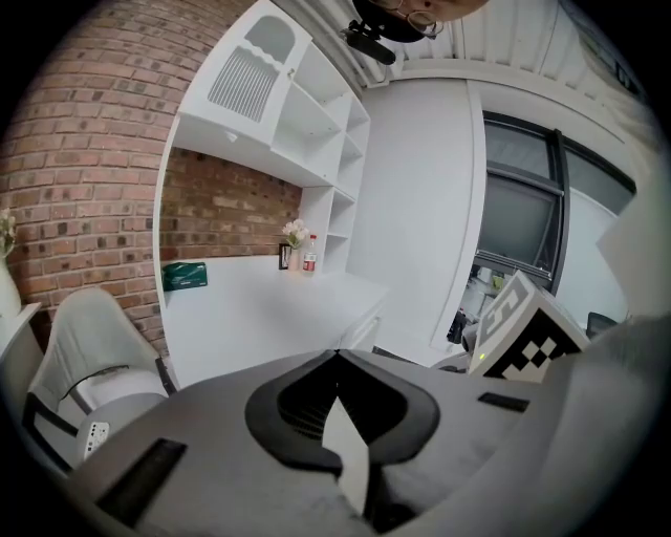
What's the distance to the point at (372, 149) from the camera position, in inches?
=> 47.4 in
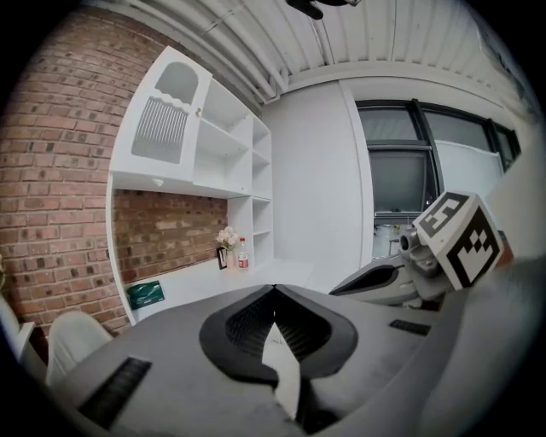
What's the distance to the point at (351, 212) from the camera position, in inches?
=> 41.5 in
